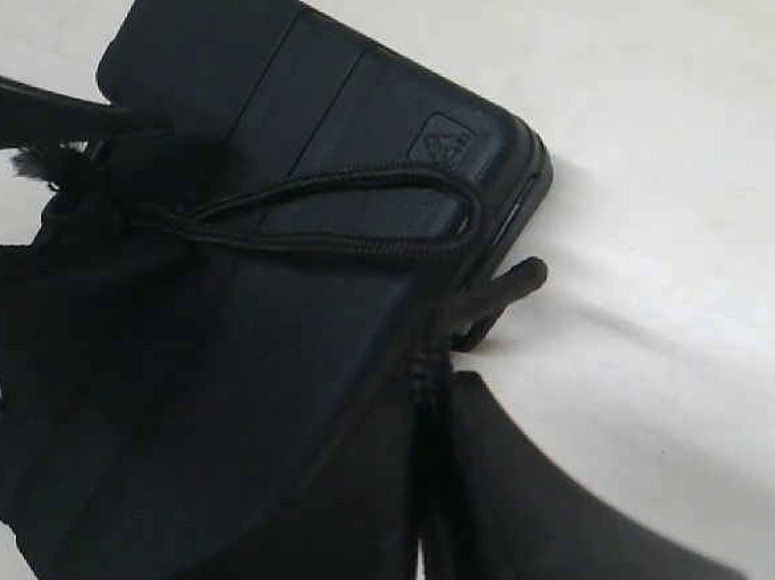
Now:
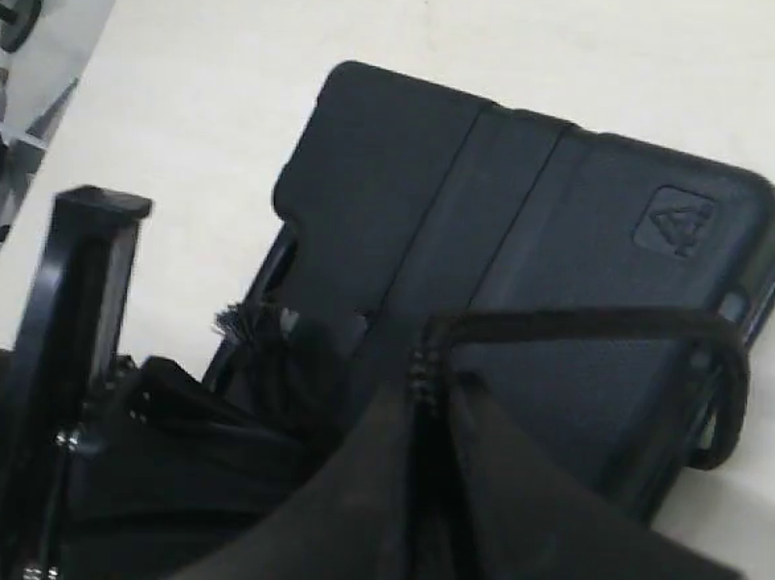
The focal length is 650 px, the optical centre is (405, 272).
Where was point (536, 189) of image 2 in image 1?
[337, 100]
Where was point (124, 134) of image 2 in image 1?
out of view
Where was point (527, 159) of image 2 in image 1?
[333, 70]
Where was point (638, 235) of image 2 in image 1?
[410, 153]
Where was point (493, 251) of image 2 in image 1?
[295, 153]
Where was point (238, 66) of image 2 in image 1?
out of view
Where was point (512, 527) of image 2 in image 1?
on the gripper
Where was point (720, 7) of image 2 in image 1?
out of view
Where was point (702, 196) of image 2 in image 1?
[463, 125]
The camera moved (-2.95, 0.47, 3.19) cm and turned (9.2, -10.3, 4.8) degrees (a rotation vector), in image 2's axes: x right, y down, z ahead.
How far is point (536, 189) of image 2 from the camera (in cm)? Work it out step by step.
In image 1: (337, 100)
Lens distortion: small
With the camera's turn undone = (337, 100) rotated by (-9.2, 10.3, -4.8) degrees = (445, 210)
Shift in x = 445 - 536 = -91 px
Pixels from centre = 445 - 405 = 40 px
Depth = (focal length · move right - pixels from centre · move ahead) / shift = (650 · (-2.95) - 40 · 3.19) / (-91) = (-1917.5 - 127.6) / (-91) = -2045.1 / (-91) = 22.5 cm
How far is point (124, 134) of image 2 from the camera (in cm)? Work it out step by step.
In image 1: out of view, so can't triangulate
Depth by eye ≈ 53.9 cm
